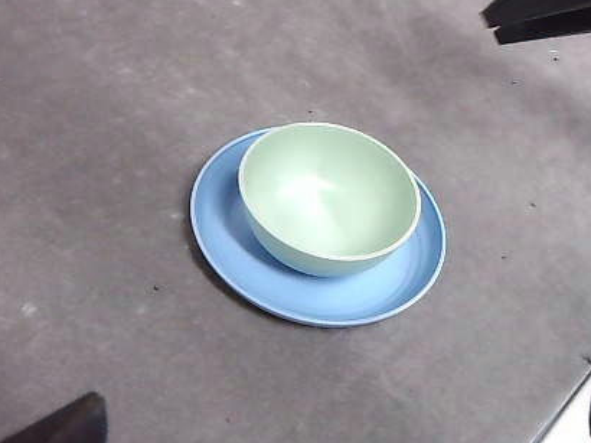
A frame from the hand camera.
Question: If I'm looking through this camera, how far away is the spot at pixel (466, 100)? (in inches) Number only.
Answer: 26.7

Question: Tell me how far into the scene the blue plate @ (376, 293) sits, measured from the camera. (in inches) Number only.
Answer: 19.1

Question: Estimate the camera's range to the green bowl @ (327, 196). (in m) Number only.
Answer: 0.536

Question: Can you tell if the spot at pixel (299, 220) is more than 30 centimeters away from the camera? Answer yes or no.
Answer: Yes

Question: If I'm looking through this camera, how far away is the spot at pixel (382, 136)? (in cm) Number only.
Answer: 61.9

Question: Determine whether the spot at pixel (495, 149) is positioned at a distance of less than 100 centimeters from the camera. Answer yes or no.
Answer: Yes

